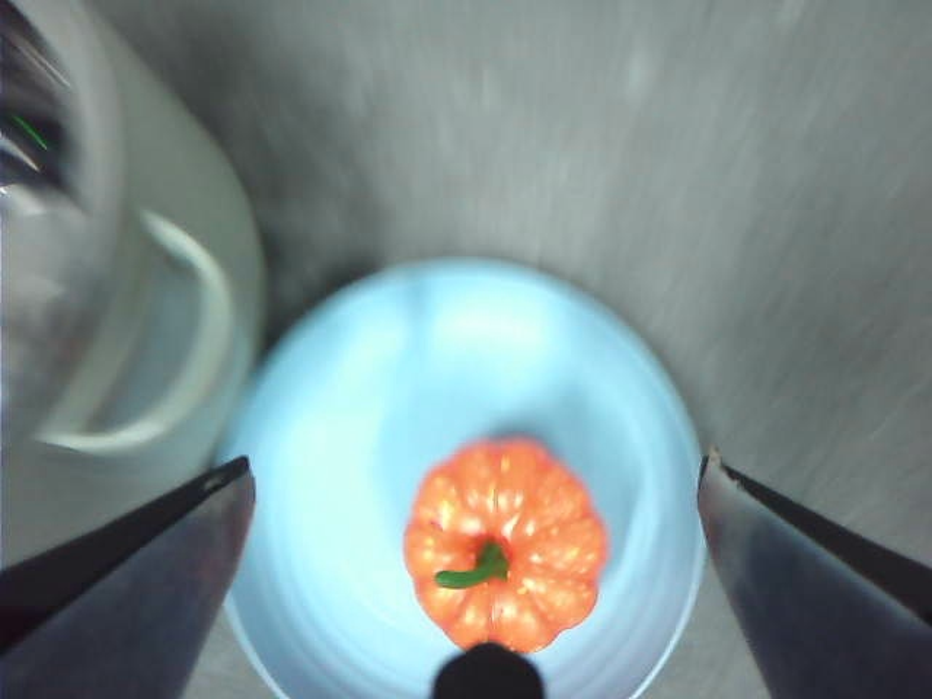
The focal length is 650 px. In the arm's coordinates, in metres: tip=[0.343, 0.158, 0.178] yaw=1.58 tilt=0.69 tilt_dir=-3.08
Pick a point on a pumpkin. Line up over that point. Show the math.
Pumpkin: pixel (503, 559)
Spot straight below the gripper: (485, 513)
Gap right in the picture ~ 0.006 m
Gap up in the picture ~ -0.016 m
Picture right, in the arm's axes = (cos(yaw), sin(yaw)) = (cos(1.58), sin(1.58)) = (-0.009, 1.000)
Picture up, in the arm's axes = (-sin(yaw), cos(yaw)) = (-1.000, -0.009)
Move = gap right * picture right + gap up * picture up = 0.006 * (-0.009, 1.000) + (-0.016) * (-1.000, -0.009) = (0.016, 0.006) m
New position = tip + move = (0.343, 0.158) + (0.016, 0.006) = (0.359, 0.164) m
Length of the move = sqrt(0.016**2 + 0.006**2) = 0.017 m
Lined up before moving (within 0.02 m)? 0.017 < 0.02, so yes
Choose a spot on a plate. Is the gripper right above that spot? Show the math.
Plate: pixel (337, 482)
Spot straight below the gripper: (485, 513)
Gap right in the picture ~ -0.068 m
Gap up in the picture ~ 0.017 m
Picture right, in the arm's axes = (cos(yaw), sin(yaw)) = (cos(1.58), sin(1.58)) = (-0.009, 1.000)
Picture up, in the arm's axes = (-sin(yaw), cos(yaw)) = (-1.000, -0.009)
Move = gap right * picture right + gap up * picture up = -0.068 * (-0.009, 1.000) + 0.017 * (-1.000, -0.009) = (-0.016, -0.068) m
New position = tip + move = (0.343, 0.158) + (-0.016, -0.068) = (0.327, 0.090) m
Length of the move = sqrt((-0.016)**2 + (-0.068)**2) = 0.070 m
Lined up (within 0.02 m)? 0.070 >= 0.02, so no
